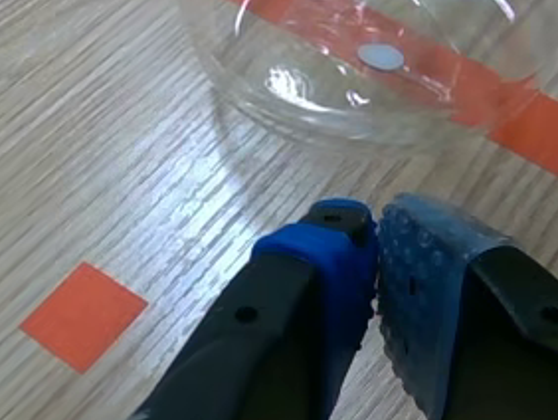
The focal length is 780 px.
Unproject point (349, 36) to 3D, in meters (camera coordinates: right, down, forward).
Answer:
(0.019, -0.046, 0.205)

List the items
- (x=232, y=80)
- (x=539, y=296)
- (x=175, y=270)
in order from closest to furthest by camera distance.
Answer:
(x=539, y=296) < (x=175, y=270) < (x=232, y=80)

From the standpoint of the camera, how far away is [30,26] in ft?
0.730

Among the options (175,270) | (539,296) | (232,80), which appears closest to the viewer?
(539,296)

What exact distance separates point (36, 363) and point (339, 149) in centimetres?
8.2

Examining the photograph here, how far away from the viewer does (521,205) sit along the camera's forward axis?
171 mm

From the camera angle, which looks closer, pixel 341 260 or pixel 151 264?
pixel 341 260

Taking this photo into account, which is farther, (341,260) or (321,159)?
(321,159)

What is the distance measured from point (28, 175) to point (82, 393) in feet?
0.197

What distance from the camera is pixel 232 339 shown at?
86 millimetres

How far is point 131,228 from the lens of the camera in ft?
0.590

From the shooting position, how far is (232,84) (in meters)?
0.196

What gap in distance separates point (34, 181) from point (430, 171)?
95mm

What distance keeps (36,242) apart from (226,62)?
0.065 metres

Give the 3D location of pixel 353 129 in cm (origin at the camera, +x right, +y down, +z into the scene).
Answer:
(1.8, -1.9, 18.7)

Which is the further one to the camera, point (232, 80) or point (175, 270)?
point (232, 80)

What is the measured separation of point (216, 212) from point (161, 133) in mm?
29

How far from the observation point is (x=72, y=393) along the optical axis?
0.159m

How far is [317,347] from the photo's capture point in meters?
0.106

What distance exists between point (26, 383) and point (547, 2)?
158mm

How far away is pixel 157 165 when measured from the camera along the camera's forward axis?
0.620 ft

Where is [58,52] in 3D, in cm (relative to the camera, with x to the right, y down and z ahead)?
(-6.0, -4.3, 21.5)

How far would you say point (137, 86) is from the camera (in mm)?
205
